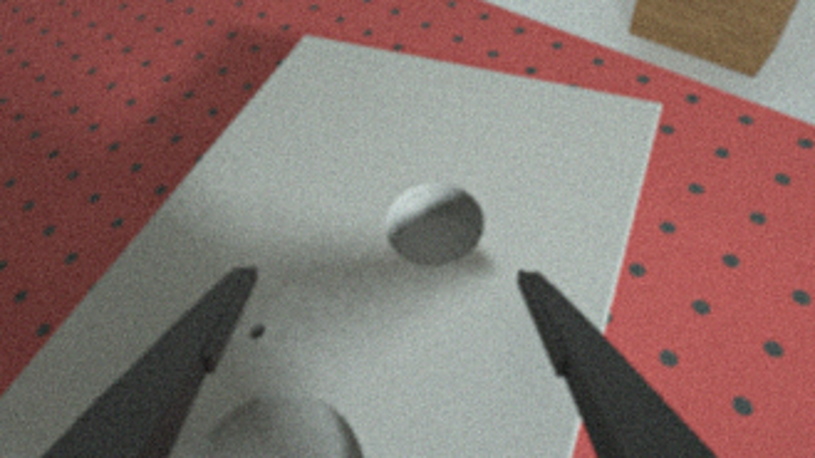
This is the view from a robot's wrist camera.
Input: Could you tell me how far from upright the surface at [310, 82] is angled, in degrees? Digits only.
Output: 90
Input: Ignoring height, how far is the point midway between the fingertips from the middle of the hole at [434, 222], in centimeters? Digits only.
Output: 2.7
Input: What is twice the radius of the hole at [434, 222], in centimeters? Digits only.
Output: 3.0
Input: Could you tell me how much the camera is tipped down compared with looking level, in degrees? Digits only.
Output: 56
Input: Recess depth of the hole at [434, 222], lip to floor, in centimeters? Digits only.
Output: 1.7
